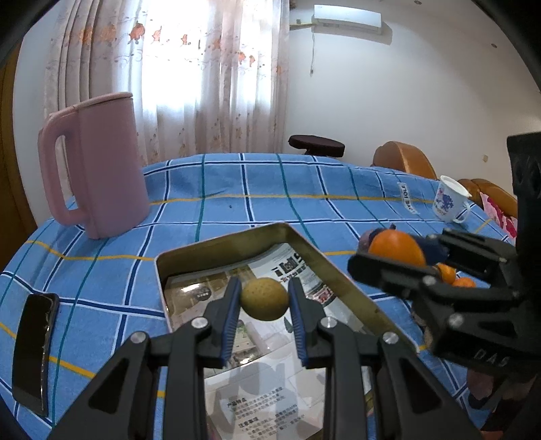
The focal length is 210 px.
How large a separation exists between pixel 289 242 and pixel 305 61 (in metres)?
2.657

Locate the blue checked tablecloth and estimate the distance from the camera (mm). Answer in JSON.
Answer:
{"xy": [271, 190], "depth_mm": 384}

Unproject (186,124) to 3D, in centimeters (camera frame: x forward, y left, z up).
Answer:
(105.4, 46.7, 63.8)

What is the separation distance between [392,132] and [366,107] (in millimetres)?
439

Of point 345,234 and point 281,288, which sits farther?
point 345,234

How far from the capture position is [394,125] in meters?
1.865

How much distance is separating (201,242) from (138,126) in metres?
0.921

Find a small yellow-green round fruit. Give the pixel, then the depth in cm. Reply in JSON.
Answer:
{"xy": [264, 299], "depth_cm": 10.3}

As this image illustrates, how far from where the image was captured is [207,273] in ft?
0.708

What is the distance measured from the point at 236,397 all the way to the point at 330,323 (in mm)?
106

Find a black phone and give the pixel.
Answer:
(34, 352)

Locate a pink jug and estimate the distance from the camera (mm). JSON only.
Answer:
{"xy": [98, 166], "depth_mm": 208}

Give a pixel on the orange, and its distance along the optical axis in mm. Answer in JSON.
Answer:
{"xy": [396, 247], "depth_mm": 98}

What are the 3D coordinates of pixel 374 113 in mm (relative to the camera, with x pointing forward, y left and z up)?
(1902, -1292, 1388)

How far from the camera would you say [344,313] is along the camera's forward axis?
17.9 cm

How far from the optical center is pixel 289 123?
7.729ft

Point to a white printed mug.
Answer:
(451, 200)

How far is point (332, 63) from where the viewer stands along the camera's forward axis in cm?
174.5

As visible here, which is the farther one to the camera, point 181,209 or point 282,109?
point 282,109

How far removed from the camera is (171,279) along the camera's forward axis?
19.8 centimetres

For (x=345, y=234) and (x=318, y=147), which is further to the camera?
(x=318, y=147)

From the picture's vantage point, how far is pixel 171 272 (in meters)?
0.197

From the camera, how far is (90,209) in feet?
0.733
